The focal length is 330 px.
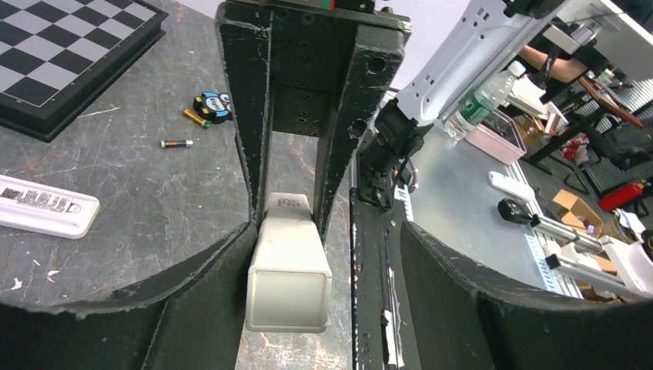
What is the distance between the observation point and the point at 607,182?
334.8 cm

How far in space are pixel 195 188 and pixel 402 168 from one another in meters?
0.376

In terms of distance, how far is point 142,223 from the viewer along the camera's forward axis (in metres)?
0.382

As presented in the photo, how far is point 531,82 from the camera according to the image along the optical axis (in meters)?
1.353

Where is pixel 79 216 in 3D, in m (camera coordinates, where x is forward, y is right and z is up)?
(0.336, -0.257, -0.031)

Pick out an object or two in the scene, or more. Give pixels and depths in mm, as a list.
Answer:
- barcode label (46, 206): 325 mm

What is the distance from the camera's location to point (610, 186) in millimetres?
3325

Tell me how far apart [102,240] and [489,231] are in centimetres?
68.5

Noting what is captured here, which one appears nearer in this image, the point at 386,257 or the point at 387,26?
the point at 387,26

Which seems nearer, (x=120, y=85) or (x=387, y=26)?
(x=387, y=26)

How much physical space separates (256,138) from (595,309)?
141mm

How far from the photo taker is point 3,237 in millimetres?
314

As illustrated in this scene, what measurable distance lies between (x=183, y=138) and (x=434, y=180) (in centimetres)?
50.9

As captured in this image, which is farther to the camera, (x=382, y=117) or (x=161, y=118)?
(x=382, y=117)

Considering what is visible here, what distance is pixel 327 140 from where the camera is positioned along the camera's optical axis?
0.545 feet

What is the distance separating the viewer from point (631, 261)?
0.857 m

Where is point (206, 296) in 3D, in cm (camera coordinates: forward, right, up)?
(8.8, -3.3, -2.9)

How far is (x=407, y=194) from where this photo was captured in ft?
2.138
